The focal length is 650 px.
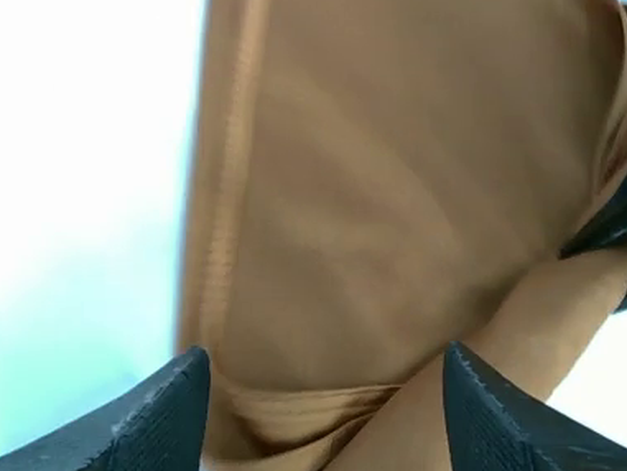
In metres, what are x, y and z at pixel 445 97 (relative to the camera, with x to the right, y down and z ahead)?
(0.051, -0.053, 0.255)

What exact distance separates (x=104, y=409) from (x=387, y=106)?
169 mm

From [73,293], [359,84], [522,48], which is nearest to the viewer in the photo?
[73,293]

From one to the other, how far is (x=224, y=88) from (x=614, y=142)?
6.50 inches

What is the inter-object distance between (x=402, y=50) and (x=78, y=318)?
0.515 ft

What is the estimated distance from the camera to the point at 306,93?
0.231 m

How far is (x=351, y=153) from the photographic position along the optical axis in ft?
0.751

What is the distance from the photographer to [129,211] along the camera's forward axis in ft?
0.636

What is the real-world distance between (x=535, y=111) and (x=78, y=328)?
0.652 feet

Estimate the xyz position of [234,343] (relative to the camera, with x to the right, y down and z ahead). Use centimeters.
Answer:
(-2.4, 3.2, 19.2)

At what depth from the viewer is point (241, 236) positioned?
0.204 meters

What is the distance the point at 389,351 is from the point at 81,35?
14.0cm

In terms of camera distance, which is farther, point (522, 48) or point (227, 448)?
point (522, 48)

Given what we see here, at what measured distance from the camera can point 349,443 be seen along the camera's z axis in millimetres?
191

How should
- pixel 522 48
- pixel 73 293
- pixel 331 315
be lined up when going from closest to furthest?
1. pixel 73 293
2. pixel 331 315
3. pixel 522 48

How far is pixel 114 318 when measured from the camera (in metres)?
0.182

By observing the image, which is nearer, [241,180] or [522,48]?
[241,180]

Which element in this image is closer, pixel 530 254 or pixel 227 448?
pixel 227 448

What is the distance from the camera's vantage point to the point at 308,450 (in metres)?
0.186

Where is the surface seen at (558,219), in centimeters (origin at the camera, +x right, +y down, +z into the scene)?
(9.8, -0.6, 25.7)

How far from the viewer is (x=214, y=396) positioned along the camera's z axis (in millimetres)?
184

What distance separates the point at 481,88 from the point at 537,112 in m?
0.028

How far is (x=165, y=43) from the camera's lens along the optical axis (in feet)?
0.711
